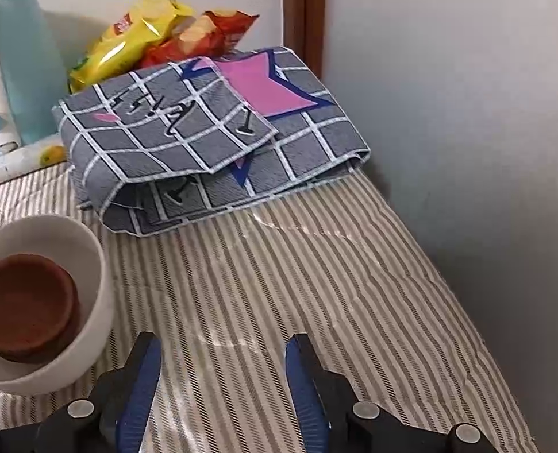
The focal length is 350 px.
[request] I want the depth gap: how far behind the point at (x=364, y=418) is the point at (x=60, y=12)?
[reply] About 292 mm
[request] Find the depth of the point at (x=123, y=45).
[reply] About 361 mm
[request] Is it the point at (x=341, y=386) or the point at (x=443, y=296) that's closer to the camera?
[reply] The point at (x=341, y=386)
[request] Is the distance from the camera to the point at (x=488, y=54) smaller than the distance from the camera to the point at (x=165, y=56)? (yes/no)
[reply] Yes
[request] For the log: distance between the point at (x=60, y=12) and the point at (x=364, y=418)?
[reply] About 563 mm
